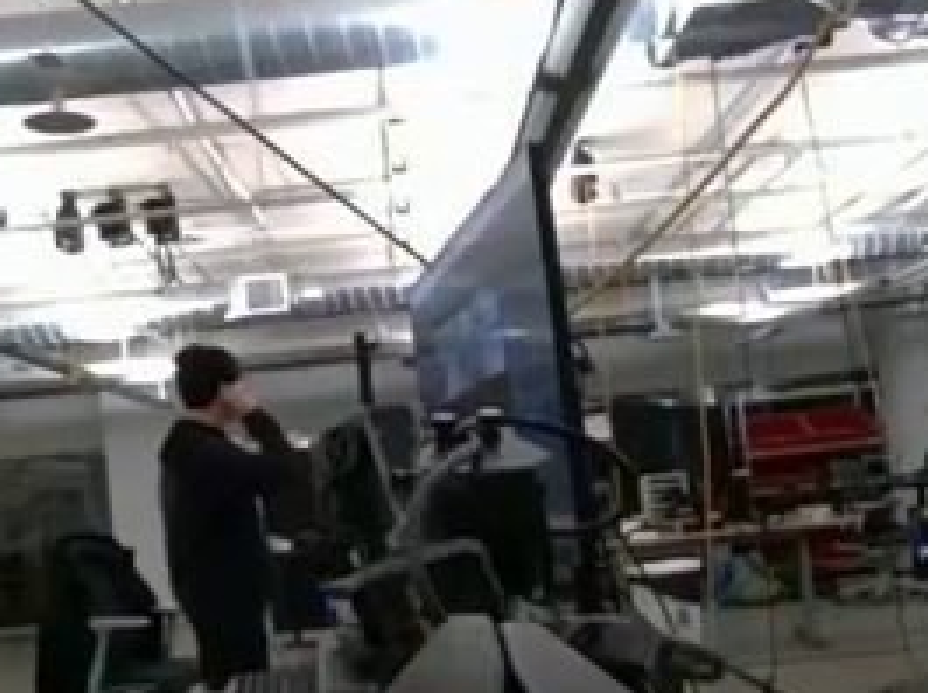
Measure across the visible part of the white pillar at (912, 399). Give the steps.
Physical size ~ 71.0 cm
Endpoints: (899, 315), (922, 464)
Size in the image = sqrt((922 - 899)**2 + (464 - 315)**2) = 151 px
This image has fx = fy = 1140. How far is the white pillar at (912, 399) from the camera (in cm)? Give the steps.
Depth = focal length * physical size / size in the image = 1140 * 71.0 / 151 = 536.0 cm
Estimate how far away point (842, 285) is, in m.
5.313
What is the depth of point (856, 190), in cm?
519.6
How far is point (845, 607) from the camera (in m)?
5.438
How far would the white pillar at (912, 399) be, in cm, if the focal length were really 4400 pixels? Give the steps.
Depth = focal length * physical size / size in the image = 4400 * 71.0 / 151 = 2068.9 cm
